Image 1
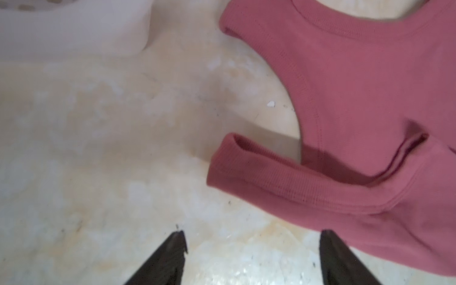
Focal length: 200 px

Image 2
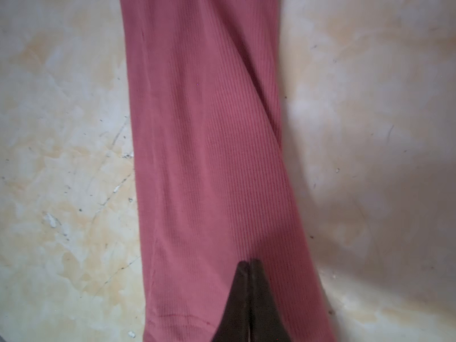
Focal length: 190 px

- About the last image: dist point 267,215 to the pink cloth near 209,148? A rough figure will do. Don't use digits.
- five centimetres
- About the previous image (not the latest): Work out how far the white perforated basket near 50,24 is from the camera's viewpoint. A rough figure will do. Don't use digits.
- six centimetres
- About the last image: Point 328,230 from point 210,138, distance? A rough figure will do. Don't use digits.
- nine centimetres
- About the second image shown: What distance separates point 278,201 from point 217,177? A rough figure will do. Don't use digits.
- four centimetres
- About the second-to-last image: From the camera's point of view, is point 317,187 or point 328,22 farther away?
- point 328,22
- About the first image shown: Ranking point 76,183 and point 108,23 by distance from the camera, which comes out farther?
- point 76,183
